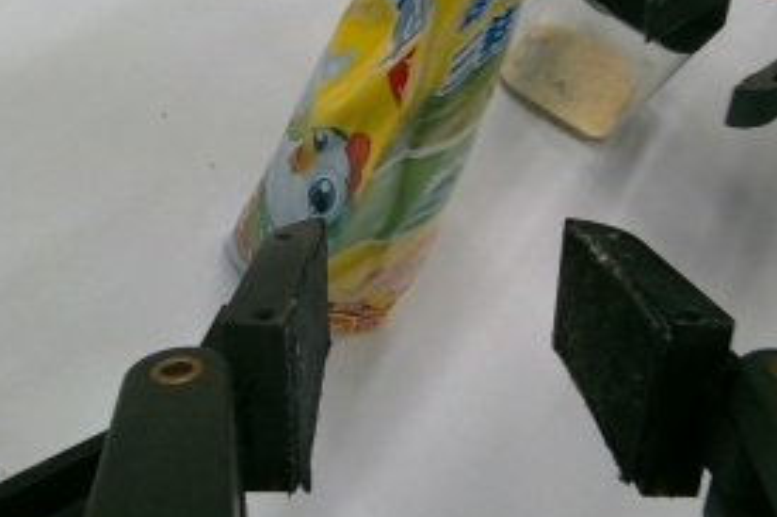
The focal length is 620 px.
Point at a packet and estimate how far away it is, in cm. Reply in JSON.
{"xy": [365, 168], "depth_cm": 14.4}
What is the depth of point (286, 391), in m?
0.08
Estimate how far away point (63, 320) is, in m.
0.20
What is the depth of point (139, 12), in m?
0.26
